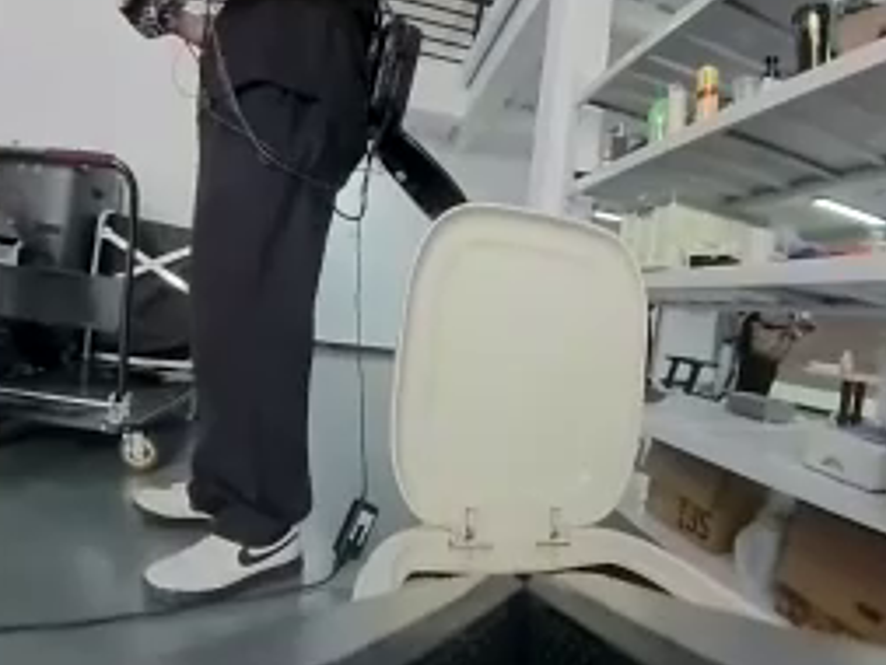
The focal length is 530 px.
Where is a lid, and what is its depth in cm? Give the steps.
Pixel: (520, 393)
Endpoints: (499, 536), (545, 214)
Size in pixels = sqrt((545 - 499)^2 + (536 - 214)^2) = 325 px
Actual size: about 23.1 cm
Distance = focal length * actual size / size in pixels = 530 * 23.1 / 325 = 37.7 cm
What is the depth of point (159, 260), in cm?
182.7
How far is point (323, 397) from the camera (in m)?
2.55
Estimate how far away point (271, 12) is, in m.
0.81
